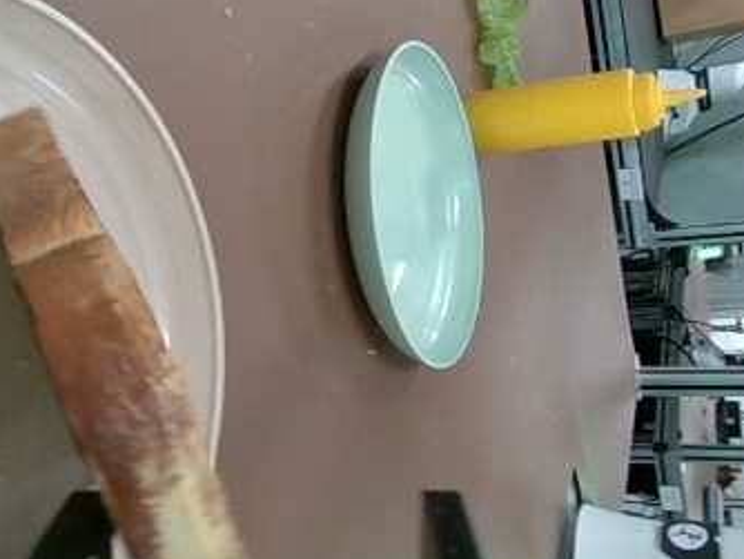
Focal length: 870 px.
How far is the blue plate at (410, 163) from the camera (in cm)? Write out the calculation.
Physical size ≈ 19.6 cm
Edges: (398, 46), (429, 366)
Size in the image = √((429 - 398)² + (366 - 46)²) = 321 px
Distance from the camera = focal length · physical size / size in the image = 870 · 19.6 / 321 = 53.1 cm
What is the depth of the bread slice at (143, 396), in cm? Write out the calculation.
Physical size ≈ 2.0 cm
Edges: (73, 427), (184, 379)
Size in the image = √((184 - 73)² + (427 - 379)²) = 121 px
Distance from the camera = focal length · physical size / size in the image = 870 · 2.0 / 121 = 14.4 cm
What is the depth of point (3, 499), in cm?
23.6
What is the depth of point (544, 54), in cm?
105.6
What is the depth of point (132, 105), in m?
0.292
